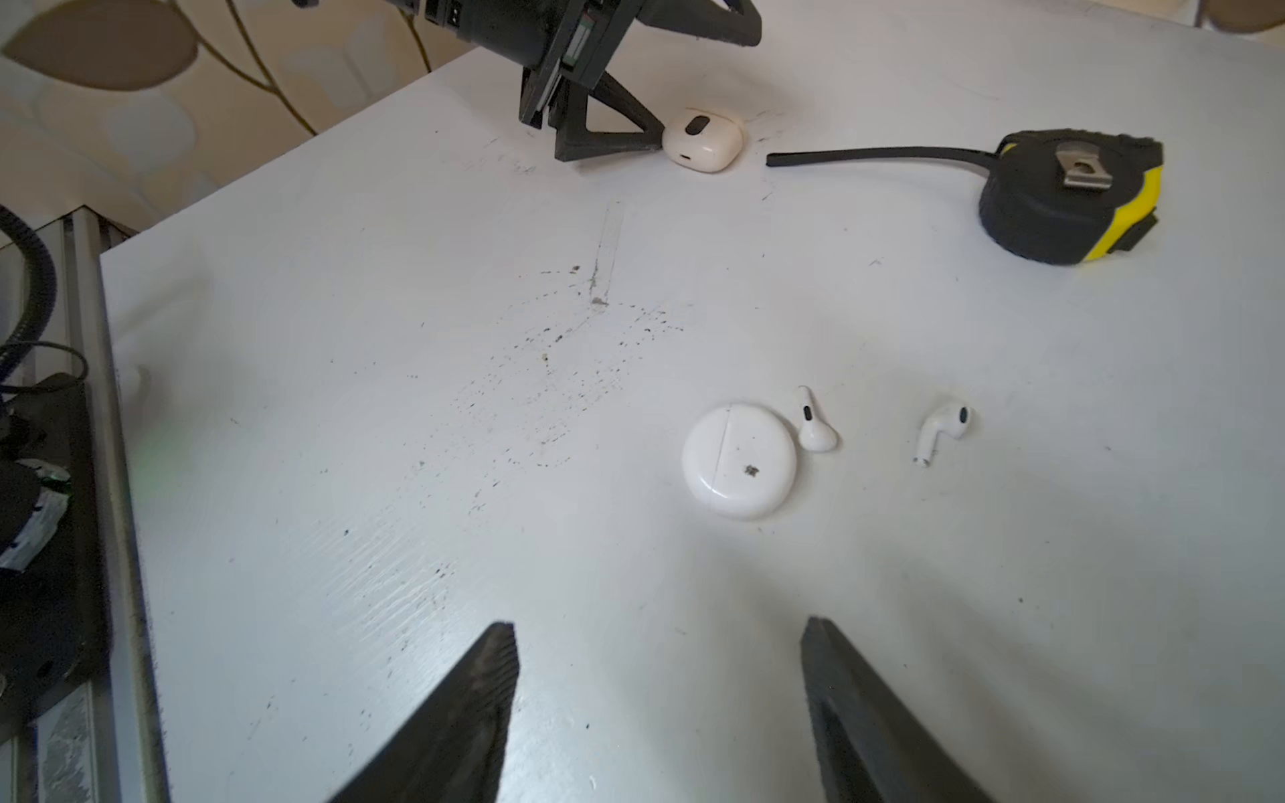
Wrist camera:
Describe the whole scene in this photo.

A white, scuffed tabletop holds a round white case, two white earbuds, and a black and yellow tape measure. At the top, another black robotic gripper is next to a small rounded white object with a dark oval spot. Two dark gripper fingers reach in from the bottom edge, and patterned fabric or wallpaper is visible in the top left corner.

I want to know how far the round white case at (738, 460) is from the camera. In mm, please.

190 mm

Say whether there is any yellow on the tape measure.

Yes, there is.

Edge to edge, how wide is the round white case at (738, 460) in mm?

49 mm

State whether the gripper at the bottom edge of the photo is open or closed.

The gripper is open.

